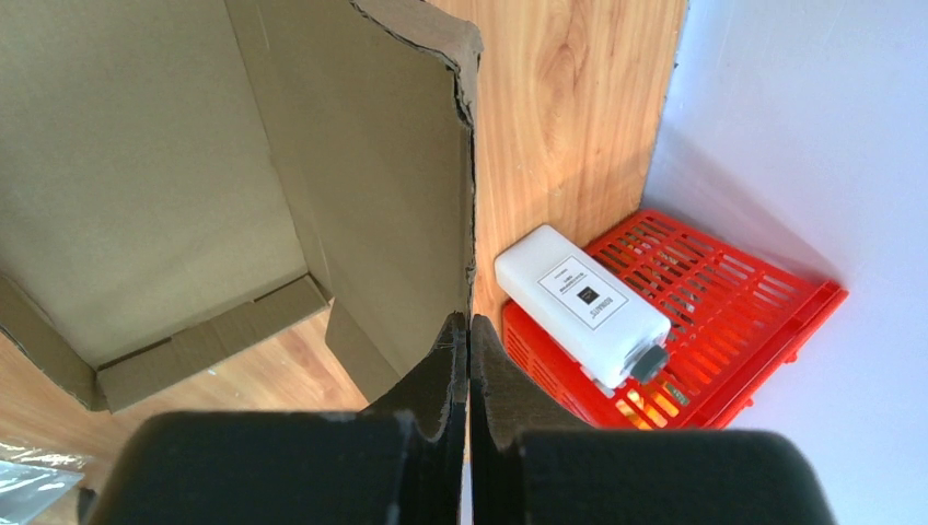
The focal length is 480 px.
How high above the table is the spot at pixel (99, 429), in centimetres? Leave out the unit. 0.0
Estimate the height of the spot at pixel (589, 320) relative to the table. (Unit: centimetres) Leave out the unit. 11.4
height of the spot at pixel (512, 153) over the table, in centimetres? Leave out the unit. 0.0
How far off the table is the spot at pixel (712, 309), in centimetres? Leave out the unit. 16.3
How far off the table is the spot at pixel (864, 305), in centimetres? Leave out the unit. 26.0
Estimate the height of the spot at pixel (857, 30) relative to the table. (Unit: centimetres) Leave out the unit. 12.9
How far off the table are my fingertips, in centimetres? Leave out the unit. 17.5
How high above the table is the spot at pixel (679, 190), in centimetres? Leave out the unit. 3.2
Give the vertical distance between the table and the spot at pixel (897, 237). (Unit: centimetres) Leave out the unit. 24.0
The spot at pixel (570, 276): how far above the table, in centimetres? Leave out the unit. 7.0
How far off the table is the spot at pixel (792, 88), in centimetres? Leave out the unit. 10.4
